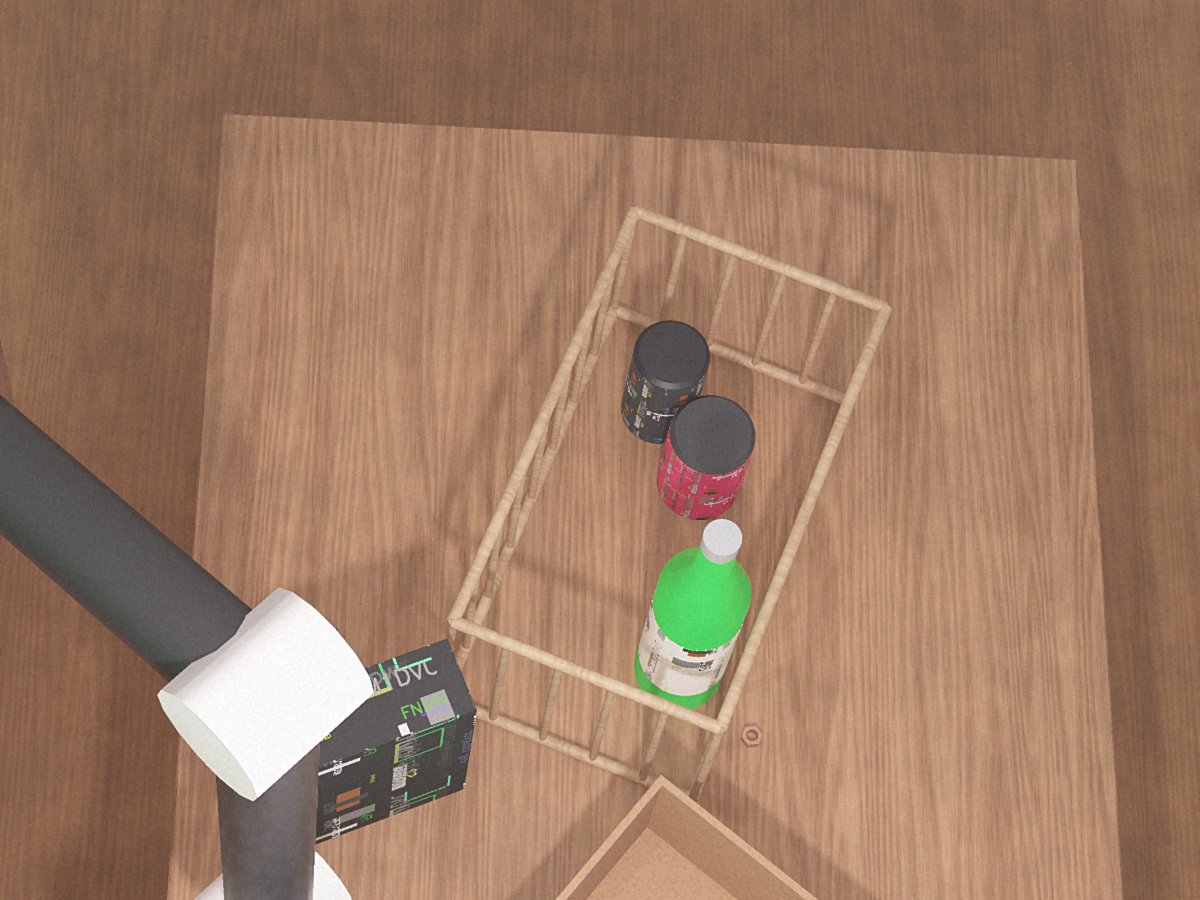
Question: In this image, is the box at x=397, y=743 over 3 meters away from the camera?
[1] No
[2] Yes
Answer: 1

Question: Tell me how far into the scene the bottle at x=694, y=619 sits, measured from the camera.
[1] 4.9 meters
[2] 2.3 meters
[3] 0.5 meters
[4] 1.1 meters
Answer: 2

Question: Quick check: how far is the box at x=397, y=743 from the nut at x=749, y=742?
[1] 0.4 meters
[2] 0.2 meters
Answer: 1

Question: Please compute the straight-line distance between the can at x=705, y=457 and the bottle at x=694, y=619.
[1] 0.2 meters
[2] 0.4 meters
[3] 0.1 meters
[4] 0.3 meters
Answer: 1

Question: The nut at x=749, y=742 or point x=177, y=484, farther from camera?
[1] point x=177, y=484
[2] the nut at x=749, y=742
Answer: 1

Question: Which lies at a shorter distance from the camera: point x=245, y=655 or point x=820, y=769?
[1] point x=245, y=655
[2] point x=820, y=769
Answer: 1

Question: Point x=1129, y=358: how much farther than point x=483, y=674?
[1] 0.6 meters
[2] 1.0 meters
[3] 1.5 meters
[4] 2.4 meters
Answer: 2

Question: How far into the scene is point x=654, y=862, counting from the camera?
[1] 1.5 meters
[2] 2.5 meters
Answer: 2

